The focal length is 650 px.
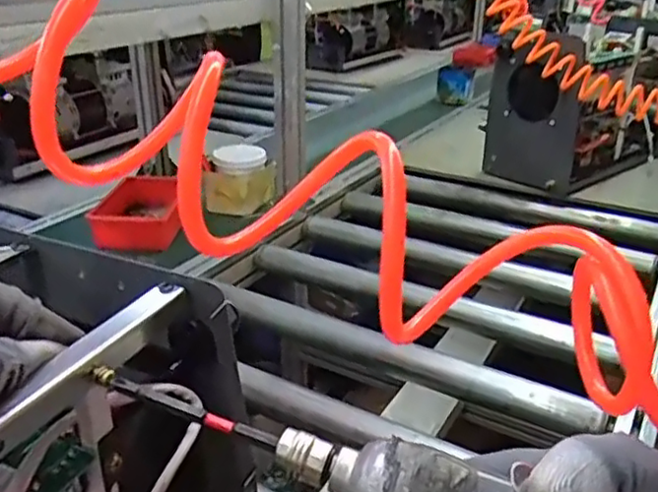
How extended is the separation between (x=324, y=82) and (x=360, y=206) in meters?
1.013

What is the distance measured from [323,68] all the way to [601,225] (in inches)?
53.94

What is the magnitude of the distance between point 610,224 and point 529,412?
60.8cm

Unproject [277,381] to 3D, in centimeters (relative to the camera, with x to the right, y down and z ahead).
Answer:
(-6.1, 16.0, 76.6)

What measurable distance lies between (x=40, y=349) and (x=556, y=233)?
9.16 inches

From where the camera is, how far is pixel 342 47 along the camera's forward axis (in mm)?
2468

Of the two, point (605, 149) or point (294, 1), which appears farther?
point (605, 149)

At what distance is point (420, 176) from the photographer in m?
1.411

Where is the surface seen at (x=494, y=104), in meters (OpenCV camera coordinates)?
(0.349, -0.297, 1.360)

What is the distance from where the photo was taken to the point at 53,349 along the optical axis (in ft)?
0.964

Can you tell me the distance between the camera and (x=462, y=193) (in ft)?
4.441

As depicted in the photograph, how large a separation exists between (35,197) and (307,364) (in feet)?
2.192

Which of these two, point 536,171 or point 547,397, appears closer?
point 547,397

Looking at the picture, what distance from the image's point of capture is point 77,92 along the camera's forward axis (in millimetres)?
1450

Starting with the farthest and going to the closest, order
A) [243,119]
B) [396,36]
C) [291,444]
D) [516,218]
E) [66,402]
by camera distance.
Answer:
[396,36], [243,119], [516,218], [66,402], [291,444]

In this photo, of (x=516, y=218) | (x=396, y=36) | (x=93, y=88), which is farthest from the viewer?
(x=396, y=36)

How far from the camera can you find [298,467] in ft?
0.871

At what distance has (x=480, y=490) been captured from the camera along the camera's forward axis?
0.795ft

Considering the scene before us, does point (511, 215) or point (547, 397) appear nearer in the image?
point (547, 397)

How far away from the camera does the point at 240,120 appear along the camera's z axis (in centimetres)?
183.4

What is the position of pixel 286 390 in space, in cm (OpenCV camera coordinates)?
(-5.0, 16.9, 75.6)

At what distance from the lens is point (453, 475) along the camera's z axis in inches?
9.66

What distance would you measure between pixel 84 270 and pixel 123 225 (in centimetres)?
66.9
